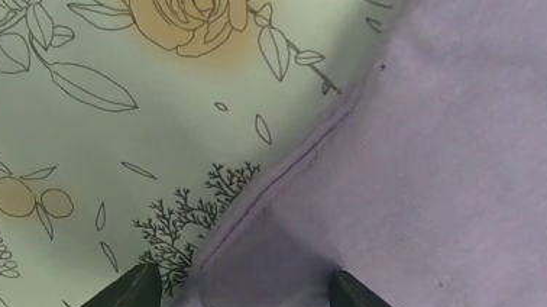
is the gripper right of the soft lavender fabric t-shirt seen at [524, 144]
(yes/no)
No
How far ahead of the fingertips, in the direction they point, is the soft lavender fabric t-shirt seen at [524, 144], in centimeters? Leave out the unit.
1.7
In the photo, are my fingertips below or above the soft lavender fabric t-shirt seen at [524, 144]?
Below
